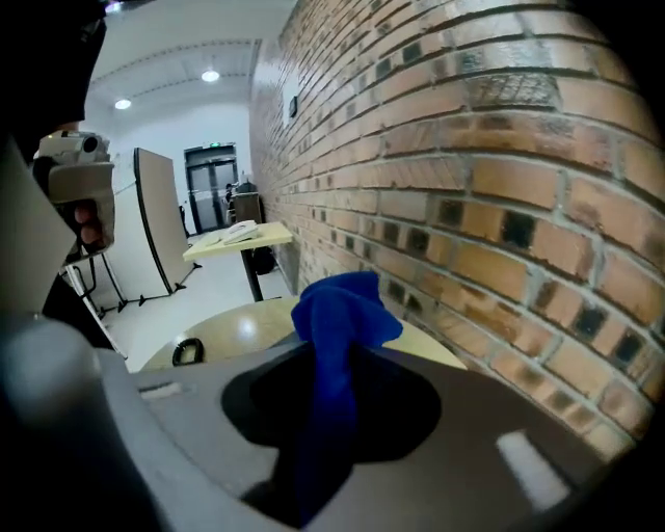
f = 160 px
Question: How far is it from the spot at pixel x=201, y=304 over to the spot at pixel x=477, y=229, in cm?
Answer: Looks like 210 cm.

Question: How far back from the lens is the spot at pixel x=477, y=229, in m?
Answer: 0.17 m from the camera.

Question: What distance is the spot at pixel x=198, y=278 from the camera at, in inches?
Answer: I'd say 74 in.

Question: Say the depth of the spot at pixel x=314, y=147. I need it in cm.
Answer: Depth: 52 cm.

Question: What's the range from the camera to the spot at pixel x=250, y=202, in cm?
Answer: Looks like 228 cm.

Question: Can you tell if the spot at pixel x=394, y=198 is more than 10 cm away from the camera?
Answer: Yes.

